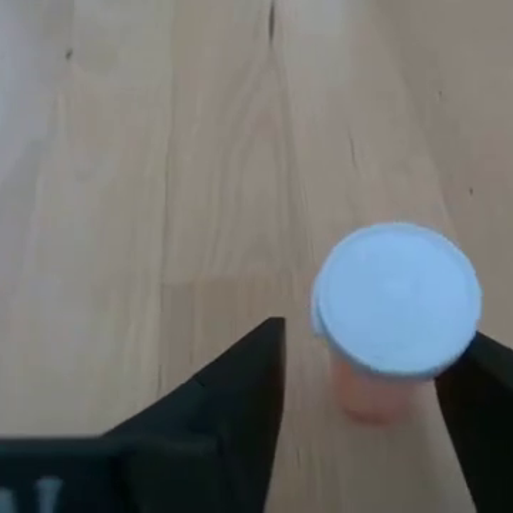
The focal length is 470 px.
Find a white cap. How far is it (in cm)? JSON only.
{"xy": [396, 289], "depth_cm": 7.2}
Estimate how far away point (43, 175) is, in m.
0.167
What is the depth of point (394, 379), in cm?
7.1
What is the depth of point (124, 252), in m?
0.151
